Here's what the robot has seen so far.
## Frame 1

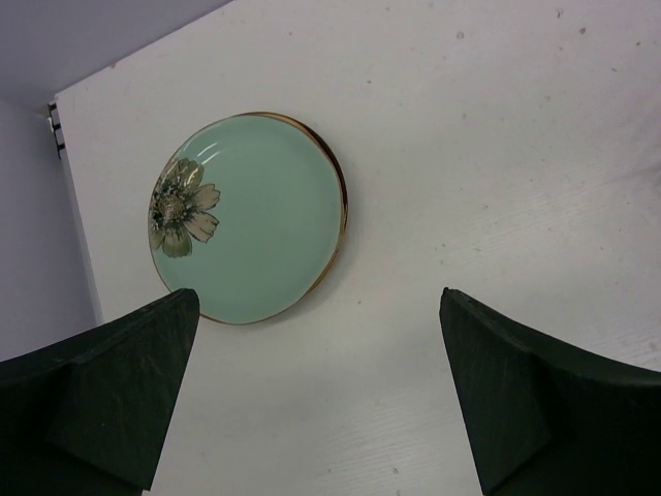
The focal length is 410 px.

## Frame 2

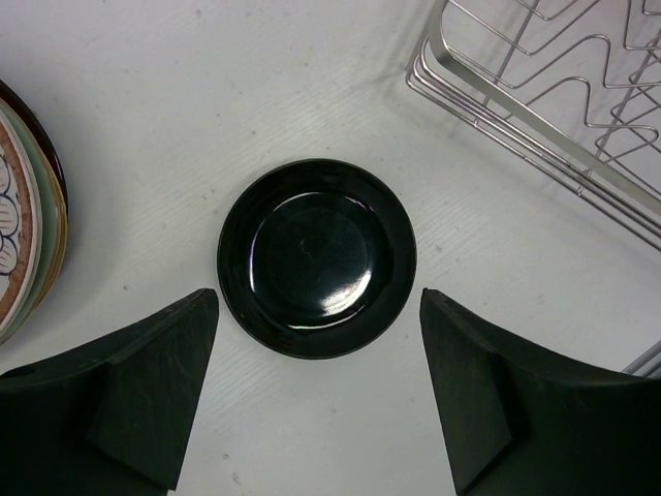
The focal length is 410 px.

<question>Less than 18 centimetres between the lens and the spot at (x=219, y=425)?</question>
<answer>Nope.</answer>
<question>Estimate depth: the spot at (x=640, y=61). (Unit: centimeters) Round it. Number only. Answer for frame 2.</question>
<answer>35</answer>
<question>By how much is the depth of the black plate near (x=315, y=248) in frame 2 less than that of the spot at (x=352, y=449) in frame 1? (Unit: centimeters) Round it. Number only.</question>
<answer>6</answer>
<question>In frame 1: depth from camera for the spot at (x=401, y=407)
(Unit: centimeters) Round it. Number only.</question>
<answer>37</answer>
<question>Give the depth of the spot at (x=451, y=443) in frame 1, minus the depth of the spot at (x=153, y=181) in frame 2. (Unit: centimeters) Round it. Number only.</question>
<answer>6</answer>
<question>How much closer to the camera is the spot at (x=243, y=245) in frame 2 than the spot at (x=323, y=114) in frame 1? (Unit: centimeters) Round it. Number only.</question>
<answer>12</answer>
